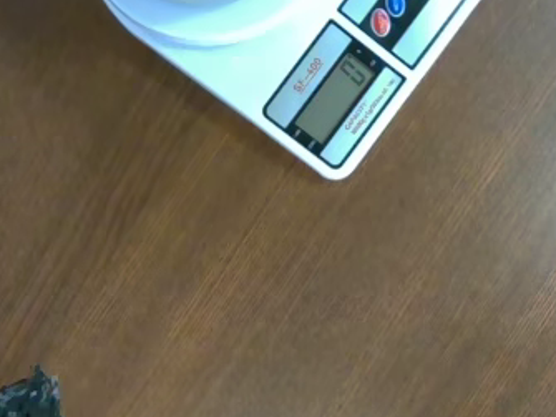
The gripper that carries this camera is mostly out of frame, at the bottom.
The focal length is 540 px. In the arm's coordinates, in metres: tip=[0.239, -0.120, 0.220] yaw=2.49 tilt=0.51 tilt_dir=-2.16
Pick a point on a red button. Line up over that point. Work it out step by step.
Red button: at (379, 17)
Going straight down, the gripper lands at: (331, 298)
Offset right in the image ≈ 0.026 m
Offset up in the image ≈ 0.163 m
Image right, in the arm's axes = (cos(yaw), sin(yaw)) = (cos(2.49), sin(2.49)) = (-0.795, 0.606)
Image up, in the arm's axes = (-sin(yaw), cos(yaw)) = (-0.606, -0.795)
Move = offset right × image right + offset up × image up = 0.026 × (-0.795, 0.606) + 0.163 × (-0.606, -0.795) = (-0.119, -0.114) m
New position = tip + move = (0.239, -0.120) + (-0.119, -0.114) = (0.120, -0.234) m
Distance to move = √((-0.119)² + (-0.114)²) = 0.165 m
Lined up already (within 0.02 m)? 0.165 ≥ 0.02, so no
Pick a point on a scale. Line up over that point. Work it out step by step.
Scale: at (312, 53)
Going straight down, the gripper lands at: (331, 298)
Offset right in the image ≈ -0.011 m
Offset up in the image ≈ 0.141 m
Image right, in the arm's axes = (cos(yaw), sin(yaw)) = (cos(2.49), sin(2.49)) = (-0.795, 0.606)
Image up, in the arm's axes = (-sin(yaw), cos(yaw)) = (-0.606, -0.795)
Move = offset right × image right + offset up × image up = -0.011 × (-0.795, 0.606) + 0.141 × (-0.606, -0.795) = (-0.077, -0.119) m
New position = tip + move = (0.239, -0.120) + (-0.077, -0.119) = (0.162, -0.239) m
Distance to move = √((-0.077)² + (-0.119)²) = 0.142 m
Lined up already (within 0.02 m)? 0.142 ≥ 0.02, so no
